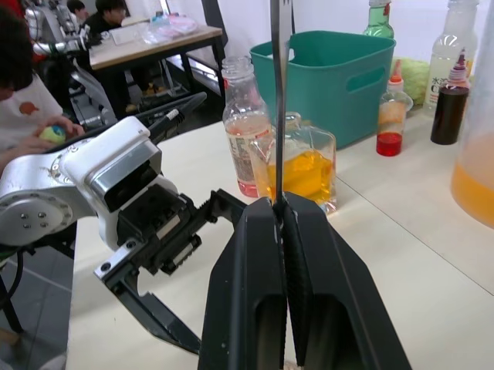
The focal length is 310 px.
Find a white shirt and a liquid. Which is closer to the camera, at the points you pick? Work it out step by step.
White shirt: at (32, 104), depth: about 100.3 cm
Liquid: at (472, 184), depth: about 35.0 cm
Comparison: 35.0 < 100.3
Answer: liquid
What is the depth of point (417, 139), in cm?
51.1
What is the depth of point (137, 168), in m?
0.166
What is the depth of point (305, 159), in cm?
34.9
